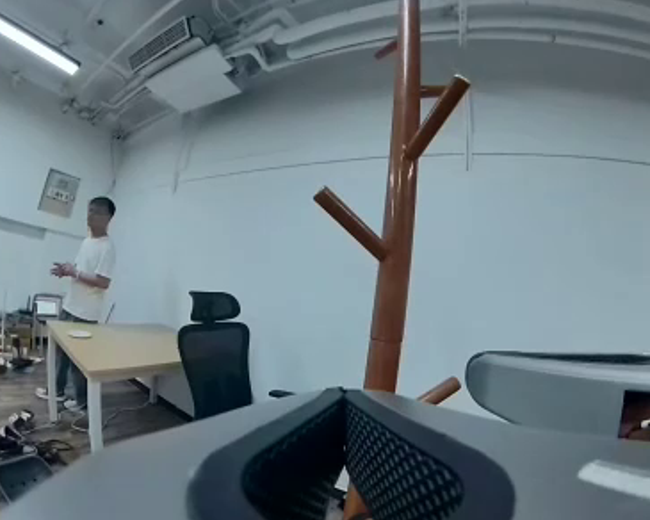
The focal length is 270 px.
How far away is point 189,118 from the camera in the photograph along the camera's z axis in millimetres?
2788

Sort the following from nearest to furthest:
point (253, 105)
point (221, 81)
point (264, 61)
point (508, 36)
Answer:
1. point (508, 36)
2. point (264, 61)
3. point (221, 81)
4. point (253, 105)

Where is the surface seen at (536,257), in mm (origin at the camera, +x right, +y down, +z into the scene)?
(1115, -14, 1183)

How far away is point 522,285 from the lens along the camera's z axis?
1195 millimetres

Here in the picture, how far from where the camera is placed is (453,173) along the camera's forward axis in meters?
1.446

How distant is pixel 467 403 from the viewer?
1.177 m

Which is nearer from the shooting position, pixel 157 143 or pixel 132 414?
pixel 132 414

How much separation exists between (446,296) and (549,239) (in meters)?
0.653

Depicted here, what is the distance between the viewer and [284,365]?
1.704 m

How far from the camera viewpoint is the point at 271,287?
1850 mm

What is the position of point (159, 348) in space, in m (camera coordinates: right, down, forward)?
(-1.092, 0.576, 1.587)

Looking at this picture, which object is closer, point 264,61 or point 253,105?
point 264,61

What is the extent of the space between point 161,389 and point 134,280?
1253 mm

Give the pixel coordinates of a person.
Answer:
(91, 291)

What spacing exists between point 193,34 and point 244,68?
567 millimetres

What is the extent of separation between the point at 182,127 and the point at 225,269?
201.5 cm

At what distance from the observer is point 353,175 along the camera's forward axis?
173.1cm

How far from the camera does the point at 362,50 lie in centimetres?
190.4
